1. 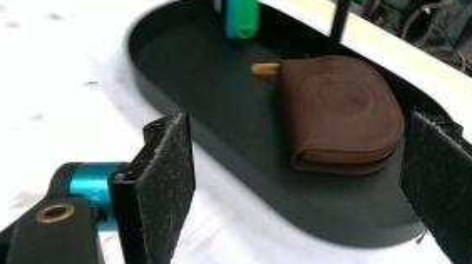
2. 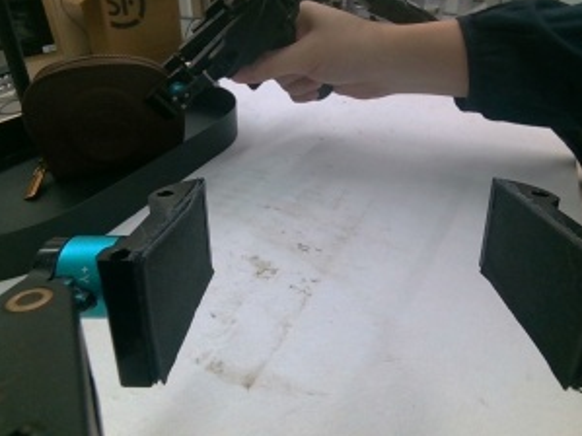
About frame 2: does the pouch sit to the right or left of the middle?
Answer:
Left.
